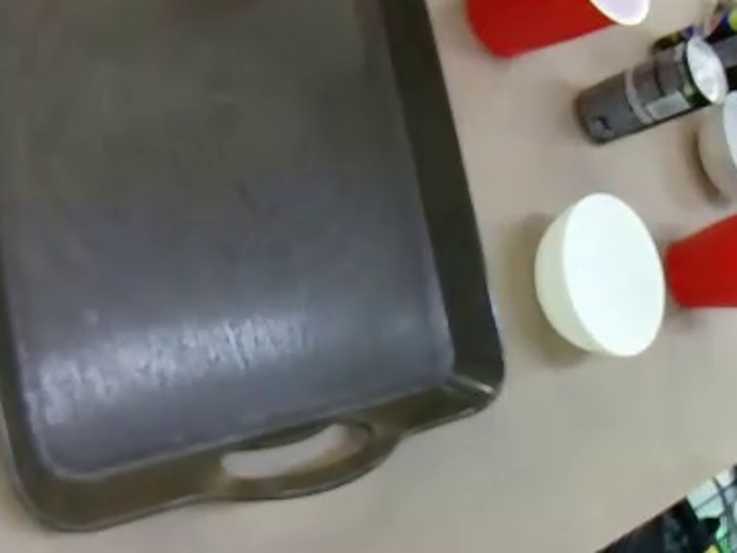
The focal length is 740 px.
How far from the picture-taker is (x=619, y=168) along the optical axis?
0.601 m

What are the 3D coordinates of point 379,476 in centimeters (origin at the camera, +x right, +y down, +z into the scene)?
(0.5, 11.0, 40.0)

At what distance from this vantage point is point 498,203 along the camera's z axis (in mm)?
501

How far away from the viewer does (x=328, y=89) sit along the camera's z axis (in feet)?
1.419

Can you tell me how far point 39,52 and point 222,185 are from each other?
0.387ft

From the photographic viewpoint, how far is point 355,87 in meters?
0.445

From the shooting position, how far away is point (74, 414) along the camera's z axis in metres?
0.312

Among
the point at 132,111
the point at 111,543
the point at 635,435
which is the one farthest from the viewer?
the point at 635,435

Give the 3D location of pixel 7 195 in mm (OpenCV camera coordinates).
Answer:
(-165, -39, 312)

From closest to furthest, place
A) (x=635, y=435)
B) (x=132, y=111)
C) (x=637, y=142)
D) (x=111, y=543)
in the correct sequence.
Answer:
(x=111, y=543) → (x=132, y=111) → (x=635, y=435) → (x=637, y=142)

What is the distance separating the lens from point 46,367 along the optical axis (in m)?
0.309

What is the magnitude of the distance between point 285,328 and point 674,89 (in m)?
0.333

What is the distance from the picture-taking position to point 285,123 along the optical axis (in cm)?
41.0

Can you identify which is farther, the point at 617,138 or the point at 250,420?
the point at 617,138

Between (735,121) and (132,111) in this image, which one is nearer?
(132,111)

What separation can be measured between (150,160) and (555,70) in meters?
0.354

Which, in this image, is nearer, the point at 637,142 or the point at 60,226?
the point at 60,226

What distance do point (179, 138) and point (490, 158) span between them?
0.227 m

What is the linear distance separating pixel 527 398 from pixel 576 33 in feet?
0.831

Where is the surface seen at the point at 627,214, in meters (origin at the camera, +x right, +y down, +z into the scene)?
(0.185, -0.047, 0.511)

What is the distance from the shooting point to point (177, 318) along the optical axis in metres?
0.351

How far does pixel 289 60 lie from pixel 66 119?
13.9 cm

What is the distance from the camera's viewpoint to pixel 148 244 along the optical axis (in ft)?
1.147
